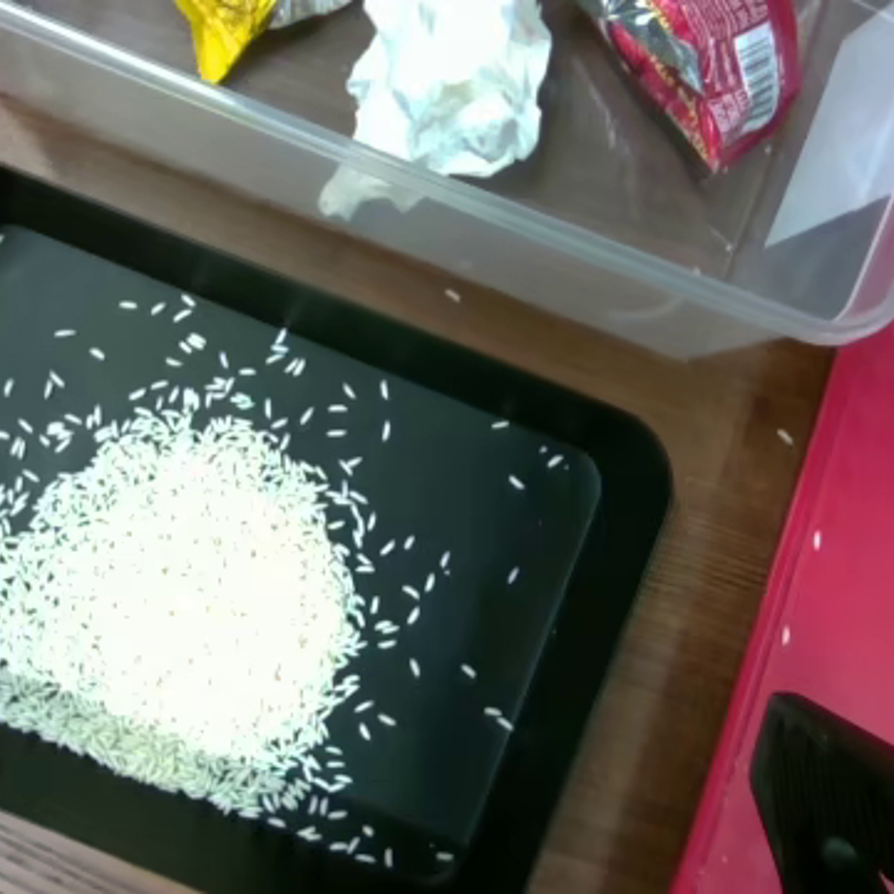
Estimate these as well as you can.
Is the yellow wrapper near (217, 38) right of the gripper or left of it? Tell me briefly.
Left for the yellow wrapper near (217, 38).

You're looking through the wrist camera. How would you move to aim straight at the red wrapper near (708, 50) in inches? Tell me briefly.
Move 4.2 in to the right and 2.9 in up.

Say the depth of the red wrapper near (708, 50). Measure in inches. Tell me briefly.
I'd say 9.9 in.

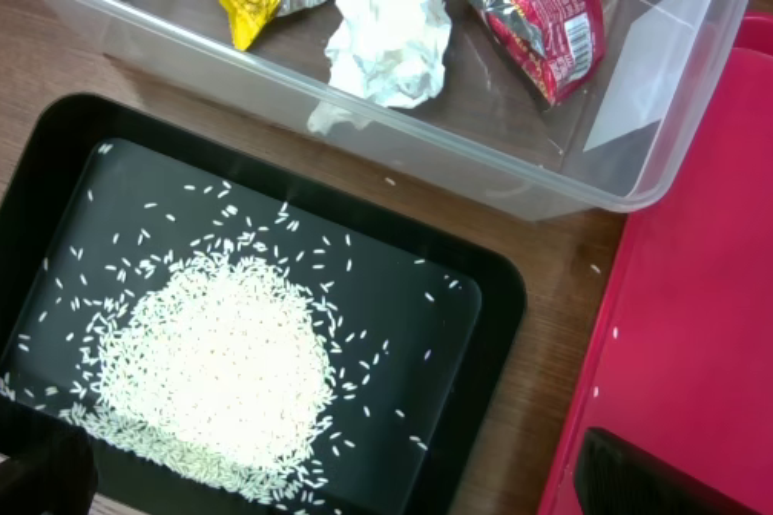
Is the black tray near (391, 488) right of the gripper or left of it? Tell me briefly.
Right for the black tray.

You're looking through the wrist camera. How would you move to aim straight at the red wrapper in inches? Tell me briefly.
Move 4.2 in to the right and 2.9 in up.

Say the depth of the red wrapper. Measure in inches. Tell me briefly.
I'd say 9.9 in.

